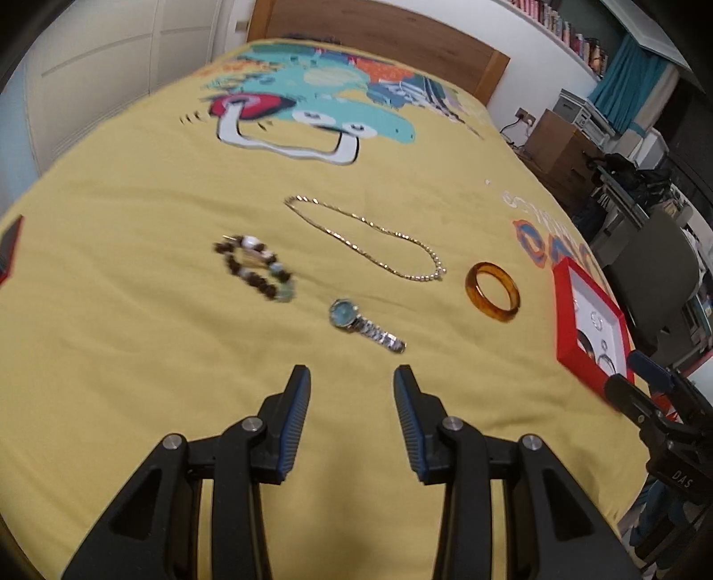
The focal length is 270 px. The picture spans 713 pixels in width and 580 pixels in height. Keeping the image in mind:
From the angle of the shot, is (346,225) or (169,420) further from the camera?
(346,225)

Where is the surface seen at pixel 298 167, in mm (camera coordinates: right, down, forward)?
(-71, -174, 322)

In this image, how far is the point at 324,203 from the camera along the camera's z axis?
0.958 ft

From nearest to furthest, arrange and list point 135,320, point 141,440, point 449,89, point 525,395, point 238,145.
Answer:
point 141,440, point 135,320, point 525,395, point 238,145, point 449,89

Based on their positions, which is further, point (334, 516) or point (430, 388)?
point (430, 388)

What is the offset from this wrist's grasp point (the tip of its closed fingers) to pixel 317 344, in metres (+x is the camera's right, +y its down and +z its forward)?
(-0.027, -0.001, 0.078)

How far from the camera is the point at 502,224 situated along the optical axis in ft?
1.27

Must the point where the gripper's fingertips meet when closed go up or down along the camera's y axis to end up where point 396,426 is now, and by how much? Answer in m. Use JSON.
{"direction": "down", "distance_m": 0.059}

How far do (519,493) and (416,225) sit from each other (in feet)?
0.98

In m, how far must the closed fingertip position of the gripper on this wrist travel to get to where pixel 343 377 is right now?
0.07

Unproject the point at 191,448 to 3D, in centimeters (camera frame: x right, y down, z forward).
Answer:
(-5.2, 4.7, 6.7)

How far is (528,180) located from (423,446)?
934 mm

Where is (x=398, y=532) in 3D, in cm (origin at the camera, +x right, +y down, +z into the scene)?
(3.3, 16.3, 14.0)

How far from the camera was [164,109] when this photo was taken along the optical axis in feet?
1.28

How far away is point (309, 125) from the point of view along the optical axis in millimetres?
403

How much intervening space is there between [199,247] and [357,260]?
15.1 cm

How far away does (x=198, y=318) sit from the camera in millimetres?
189

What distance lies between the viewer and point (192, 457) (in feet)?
0.21

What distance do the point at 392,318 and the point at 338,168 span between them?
22.6 cm

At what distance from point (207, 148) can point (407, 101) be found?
0.76 meters

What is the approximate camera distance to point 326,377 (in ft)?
0.64

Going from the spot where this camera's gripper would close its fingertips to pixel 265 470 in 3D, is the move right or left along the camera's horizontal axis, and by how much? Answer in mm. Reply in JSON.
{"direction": "left", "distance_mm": 25}

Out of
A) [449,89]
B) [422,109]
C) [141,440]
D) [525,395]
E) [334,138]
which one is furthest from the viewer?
[449,89]

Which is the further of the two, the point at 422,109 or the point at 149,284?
the point at 422,109

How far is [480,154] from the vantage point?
0.62 m

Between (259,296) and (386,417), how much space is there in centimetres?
13.8

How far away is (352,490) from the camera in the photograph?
155 mm
